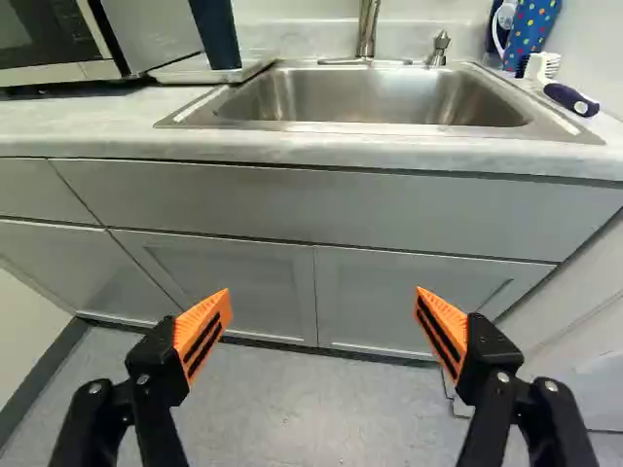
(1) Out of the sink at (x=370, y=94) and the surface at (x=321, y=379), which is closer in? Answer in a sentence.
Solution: For the sink at (x=370, y=94) versus the surface at (x=321, y=379), closer to the camera is the sink at (x=370, y=94).
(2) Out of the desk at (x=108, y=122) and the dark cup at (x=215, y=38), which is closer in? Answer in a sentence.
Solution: For the desk at (x=108, y=122) versus the dark cup at (x=215, y=38), closer to the camera is the desk.
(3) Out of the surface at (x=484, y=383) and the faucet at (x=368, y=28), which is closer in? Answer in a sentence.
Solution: For the surface at (x=484, y=383) versus the faucet at (x=368, y=28), closer to the camera is the surface at (x=484, y=383).
